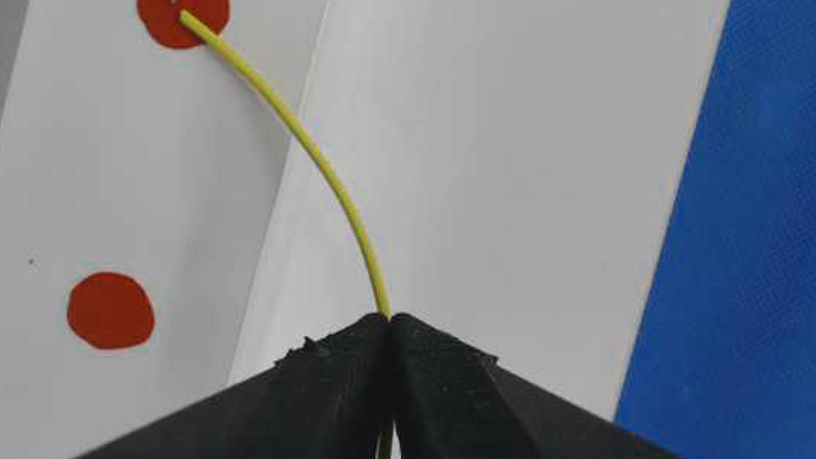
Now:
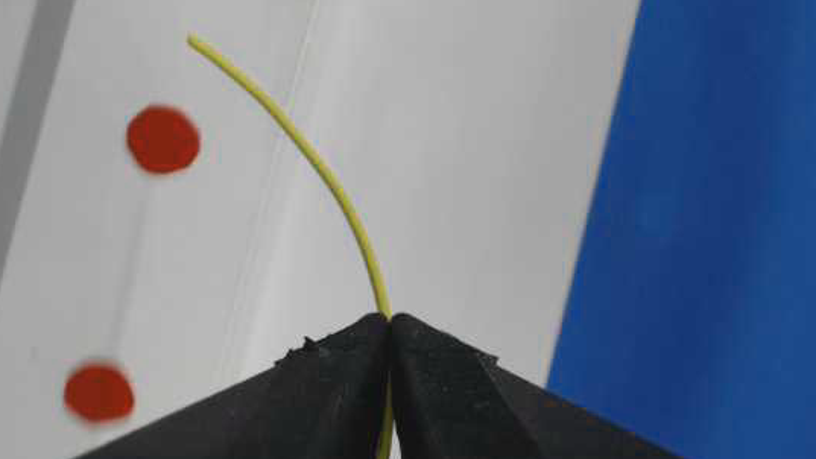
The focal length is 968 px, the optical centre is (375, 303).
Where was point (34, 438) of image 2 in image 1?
[33, 367]
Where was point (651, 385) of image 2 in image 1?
[766, 315]
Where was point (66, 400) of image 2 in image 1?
[70, 321]
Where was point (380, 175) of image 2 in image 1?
[448, 57]
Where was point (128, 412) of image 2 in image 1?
[146, 340]
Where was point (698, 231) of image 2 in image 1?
out of view
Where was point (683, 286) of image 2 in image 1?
[809, 197]
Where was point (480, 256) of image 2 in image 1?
[567, 157]
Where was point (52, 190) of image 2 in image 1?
[50, 67]
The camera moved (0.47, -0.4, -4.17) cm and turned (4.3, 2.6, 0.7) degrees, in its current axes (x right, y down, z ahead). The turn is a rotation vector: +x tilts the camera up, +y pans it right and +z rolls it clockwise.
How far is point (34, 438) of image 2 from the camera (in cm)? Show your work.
Same point in image 1: (33, 367)
Lens distortion: small
Corrected for the turn = (33, 367) rotated by (-4.3, -2.6, -0.7) degrees = (-19, 447)
Shift in x = -19 - 34 = -53 px
Pixels from centre = -19 - 375 = -394 px
Depth = (focal length * move right - pixels from centre * move ahead) / shift = (968 * 0.47 - (-394) * (-4.17)) / (-53) = (454.96 - 1642.98) / (-53) = -1188.02 / (-53) = 22.4 cm
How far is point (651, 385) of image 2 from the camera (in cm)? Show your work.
Same point in image 1: (766, 315)
Lens distortion: small
Corrected for the turn = (766, 315) rotated by (-4.3, -2.6, -0.7) degrees = (718, 383)
Shift in x = 718 - 651 = 67 px
Pixels from centre = 718 - 375 = 343 px
Depth = (focal length * move right - pixels from centre * move ahead) / shift = (968 * 0.47 - 343 * (-4.17)) / 67 = (454.96 - (-1430.31)) / 67 = 1885.27 / 67 = 28.1 cm
